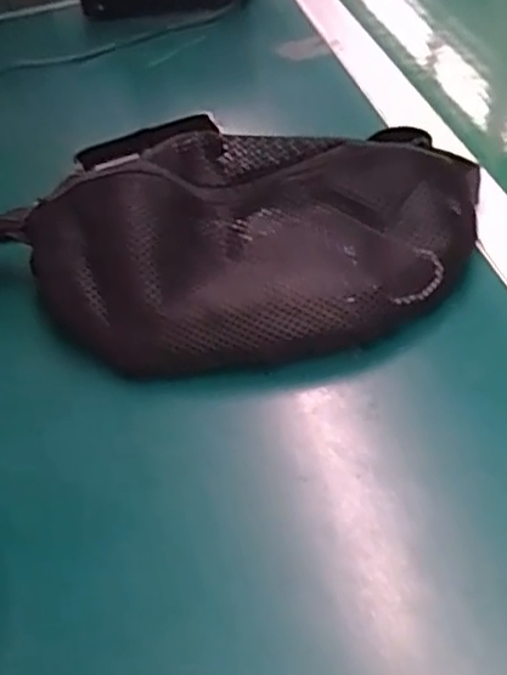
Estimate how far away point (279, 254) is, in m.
0.389
